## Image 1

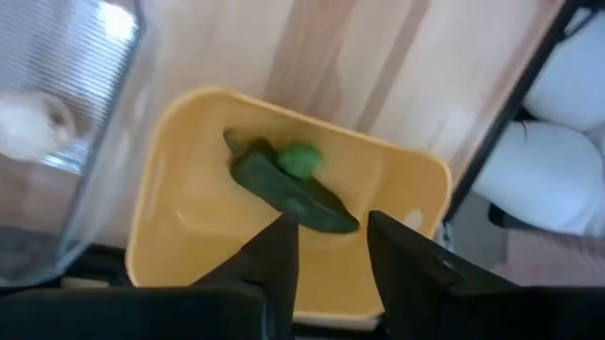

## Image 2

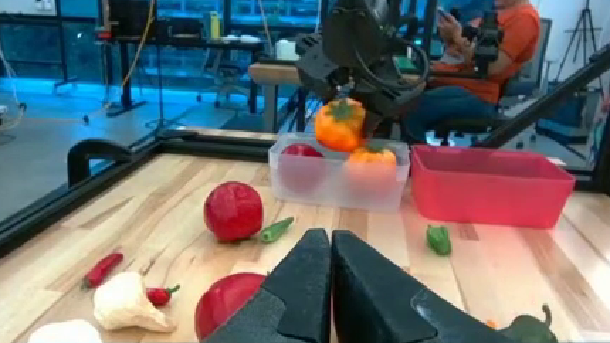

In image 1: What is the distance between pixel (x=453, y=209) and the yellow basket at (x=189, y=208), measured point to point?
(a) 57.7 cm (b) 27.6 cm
(b)
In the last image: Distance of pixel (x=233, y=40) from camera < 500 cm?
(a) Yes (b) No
(a)
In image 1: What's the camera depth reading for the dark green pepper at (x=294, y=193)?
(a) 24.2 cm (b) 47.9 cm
(a)
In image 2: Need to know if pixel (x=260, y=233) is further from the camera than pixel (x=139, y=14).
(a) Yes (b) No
(b)
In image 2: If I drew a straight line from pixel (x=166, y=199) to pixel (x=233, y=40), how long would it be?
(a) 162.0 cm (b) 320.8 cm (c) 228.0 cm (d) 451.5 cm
(b)
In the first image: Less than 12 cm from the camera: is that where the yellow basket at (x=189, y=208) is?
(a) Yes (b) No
(b)
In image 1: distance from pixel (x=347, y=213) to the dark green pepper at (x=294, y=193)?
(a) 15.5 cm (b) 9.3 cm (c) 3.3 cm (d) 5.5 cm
(d)
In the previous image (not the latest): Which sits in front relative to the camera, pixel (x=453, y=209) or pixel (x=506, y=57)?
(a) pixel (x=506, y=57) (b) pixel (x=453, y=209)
(a)
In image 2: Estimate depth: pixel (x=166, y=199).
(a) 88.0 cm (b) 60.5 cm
(b)
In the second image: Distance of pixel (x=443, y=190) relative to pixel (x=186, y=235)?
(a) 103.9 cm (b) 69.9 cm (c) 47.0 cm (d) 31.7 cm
(d)
